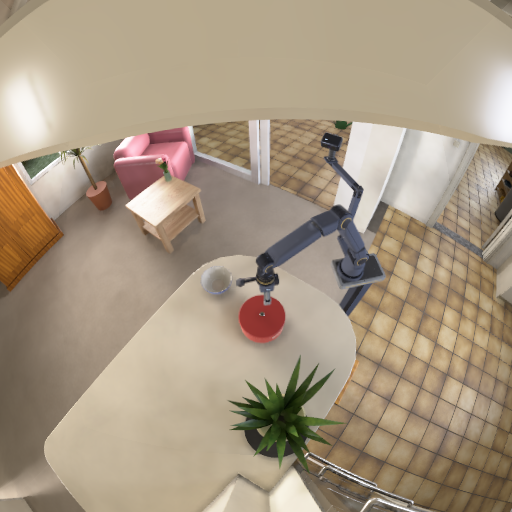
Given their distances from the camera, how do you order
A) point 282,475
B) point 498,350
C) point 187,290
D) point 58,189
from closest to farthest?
point 282,475, point 187,290, point 498,350, point 58,189

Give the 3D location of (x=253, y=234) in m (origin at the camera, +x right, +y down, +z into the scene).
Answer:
(-0.026, -0.224, 2.629)

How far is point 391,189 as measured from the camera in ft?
8.871

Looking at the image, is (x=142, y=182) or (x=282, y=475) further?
(x=142, y=182)

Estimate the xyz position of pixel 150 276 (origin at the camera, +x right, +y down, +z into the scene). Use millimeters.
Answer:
(-1047, 204, 2359)

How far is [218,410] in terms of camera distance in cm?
89.4

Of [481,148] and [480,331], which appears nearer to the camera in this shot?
[480,331]

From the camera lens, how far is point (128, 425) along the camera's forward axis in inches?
32.74

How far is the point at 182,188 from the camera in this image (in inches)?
95.15

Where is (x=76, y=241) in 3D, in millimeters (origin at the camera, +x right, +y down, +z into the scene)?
(-2305, -186, 2681)

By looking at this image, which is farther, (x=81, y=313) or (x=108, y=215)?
(x=108, y=215)

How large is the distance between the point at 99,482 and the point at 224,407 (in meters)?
0.737

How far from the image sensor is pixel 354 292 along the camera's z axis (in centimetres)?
135.3

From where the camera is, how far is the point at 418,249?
2.458 meters

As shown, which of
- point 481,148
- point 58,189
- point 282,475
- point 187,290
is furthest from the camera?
point 481,148

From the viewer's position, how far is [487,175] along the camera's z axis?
3495mm

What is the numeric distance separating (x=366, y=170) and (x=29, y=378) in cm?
393.9

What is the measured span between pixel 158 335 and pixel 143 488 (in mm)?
735

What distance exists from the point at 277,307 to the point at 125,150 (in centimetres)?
269.6

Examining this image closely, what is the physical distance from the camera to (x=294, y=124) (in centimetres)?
416.0

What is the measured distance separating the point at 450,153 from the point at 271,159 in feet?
7.790

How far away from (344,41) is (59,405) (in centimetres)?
276.1

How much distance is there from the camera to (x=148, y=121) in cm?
1.8
